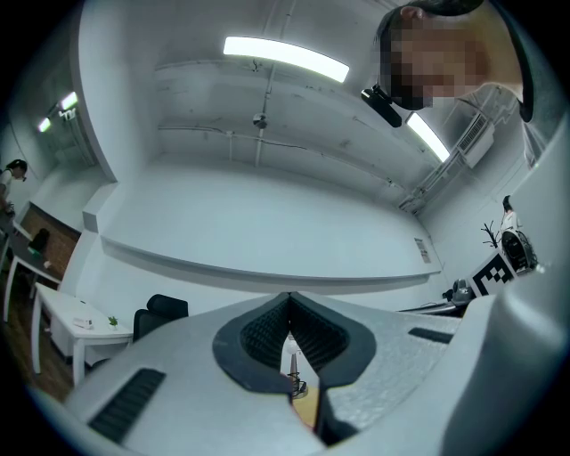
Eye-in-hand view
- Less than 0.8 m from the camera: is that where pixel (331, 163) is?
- Nope
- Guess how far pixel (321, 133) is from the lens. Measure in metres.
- 1.793 m
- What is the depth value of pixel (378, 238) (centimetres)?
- 181.3 cm
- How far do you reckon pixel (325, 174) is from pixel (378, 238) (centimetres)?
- 134.5 cm
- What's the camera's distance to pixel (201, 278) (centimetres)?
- 106.9 cm
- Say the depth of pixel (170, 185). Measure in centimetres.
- 134.5 cm
